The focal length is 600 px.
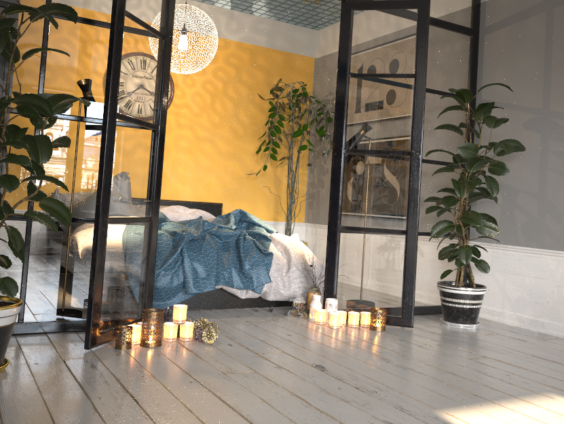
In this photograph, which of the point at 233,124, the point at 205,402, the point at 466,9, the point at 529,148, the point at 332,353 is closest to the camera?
the point at 205,402

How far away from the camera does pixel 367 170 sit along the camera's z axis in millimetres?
4262

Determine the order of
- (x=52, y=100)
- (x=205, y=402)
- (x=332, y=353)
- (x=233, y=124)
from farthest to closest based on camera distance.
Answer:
(x=233, y=124), (x=332, y=353), (x=52, y=100), (x=205, y=402)

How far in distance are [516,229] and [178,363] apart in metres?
2.86

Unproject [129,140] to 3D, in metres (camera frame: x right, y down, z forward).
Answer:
(-0.84, -0.39, 3.34)

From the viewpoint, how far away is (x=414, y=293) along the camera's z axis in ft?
13.6

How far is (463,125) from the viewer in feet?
14.8

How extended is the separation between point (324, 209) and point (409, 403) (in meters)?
4.50

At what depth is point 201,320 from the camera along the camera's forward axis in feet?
11.8

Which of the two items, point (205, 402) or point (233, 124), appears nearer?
point (205, 402)

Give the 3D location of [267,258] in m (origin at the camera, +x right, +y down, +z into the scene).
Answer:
(-0.11, 0.35, 4.54)

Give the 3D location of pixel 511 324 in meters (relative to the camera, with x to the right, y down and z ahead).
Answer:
(1.74, 0.85, 4.55)

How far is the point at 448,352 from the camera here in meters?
3.54

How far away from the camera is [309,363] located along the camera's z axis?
10.3 ft

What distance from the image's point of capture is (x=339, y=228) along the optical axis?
4.31 metres

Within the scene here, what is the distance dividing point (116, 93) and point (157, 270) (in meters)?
1.38

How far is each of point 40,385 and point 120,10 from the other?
1.85 m

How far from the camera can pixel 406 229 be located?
4.18 meters

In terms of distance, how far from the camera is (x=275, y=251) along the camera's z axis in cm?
467

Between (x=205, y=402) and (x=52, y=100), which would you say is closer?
(x=205, y=402)

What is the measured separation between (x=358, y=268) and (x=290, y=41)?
3.78 m

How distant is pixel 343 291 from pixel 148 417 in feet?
7.39

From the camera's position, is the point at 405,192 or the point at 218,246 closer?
the point at 405,192
